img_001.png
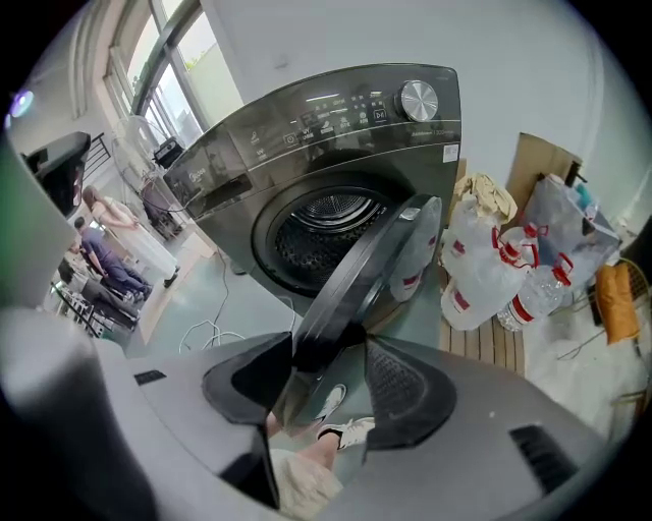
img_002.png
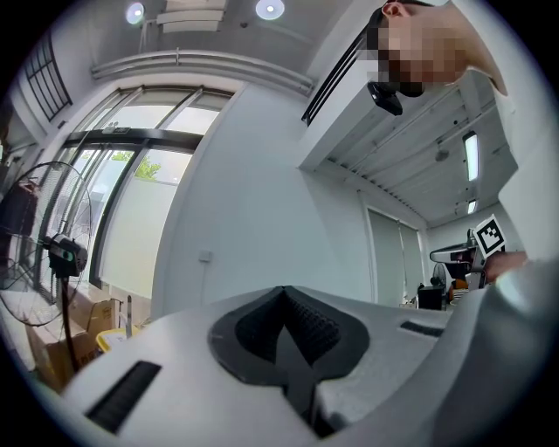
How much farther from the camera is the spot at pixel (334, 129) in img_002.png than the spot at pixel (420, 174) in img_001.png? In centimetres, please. 80cm.
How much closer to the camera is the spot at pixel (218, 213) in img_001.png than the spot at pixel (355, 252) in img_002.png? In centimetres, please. 124cm.
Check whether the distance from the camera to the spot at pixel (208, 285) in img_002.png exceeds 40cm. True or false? True.
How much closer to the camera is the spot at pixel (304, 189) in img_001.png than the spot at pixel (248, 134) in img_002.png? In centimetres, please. 121cm.
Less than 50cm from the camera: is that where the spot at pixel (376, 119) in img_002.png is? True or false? False.
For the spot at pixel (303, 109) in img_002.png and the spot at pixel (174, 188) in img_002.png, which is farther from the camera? The spot at pixel (303, 109) in img_002.png.
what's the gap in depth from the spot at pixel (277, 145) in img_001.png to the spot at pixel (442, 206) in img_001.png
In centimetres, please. Approx. 10cm.
